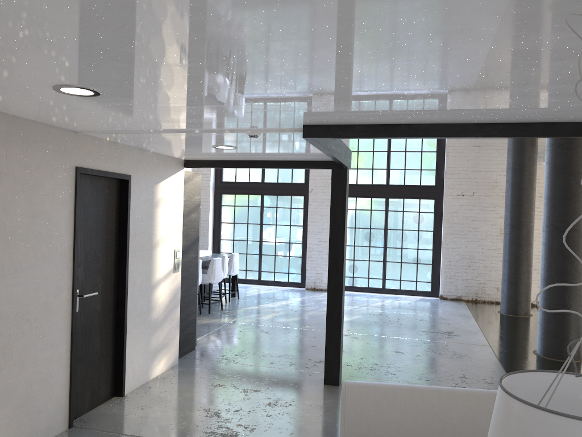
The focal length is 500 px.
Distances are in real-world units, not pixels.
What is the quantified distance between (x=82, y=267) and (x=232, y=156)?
6.07ft

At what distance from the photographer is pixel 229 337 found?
694 cm

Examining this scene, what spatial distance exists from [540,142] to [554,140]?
452 centimetres

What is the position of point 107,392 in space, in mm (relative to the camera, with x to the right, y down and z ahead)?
(-1629, 1474, 4478)

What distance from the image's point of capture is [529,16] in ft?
4.71

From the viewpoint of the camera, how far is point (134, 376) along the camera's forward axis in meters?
4.79

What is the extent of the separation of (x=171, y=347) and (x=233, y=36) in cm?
443

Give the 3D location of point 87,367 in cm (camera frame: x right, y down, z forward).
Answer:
(-169, 117, 419)

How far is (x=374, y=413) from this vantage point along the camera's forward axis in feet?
8.73

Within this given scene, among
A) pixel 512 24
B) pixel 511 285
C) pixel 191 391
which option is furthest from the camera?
pixel 511 285

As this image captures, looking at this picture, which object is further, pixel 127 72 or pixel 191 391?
pixel 191 391

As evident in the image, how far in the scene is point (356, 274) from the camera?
11824mm

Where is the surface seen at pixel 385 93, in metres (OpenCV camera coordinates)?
(0.44, -0.62, 2.35)

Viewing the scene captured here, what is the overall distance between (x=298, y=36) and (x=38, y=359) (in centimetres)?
305

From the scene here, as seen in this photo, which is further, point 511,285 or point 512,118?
point 511,285

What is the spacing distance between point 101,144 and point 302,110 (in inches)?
83.5

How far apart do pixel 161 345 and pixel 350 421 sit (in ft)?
10.3

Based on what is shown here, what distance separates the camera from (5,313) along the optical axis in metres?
3.25

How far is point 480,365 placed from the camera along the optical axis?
601 centimetres

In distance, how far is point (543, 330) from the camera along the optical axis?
6543mm

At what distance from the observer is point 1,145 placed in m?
3.17

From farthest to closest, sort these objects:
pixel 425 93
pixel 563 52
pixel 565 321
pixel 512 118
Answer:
1. pixel 565 321
2. pixel 512 118
3. pixel 425 93
4. pixel 563 52

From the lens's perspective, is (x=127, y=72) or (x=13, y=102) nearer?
(x=127, y=72)
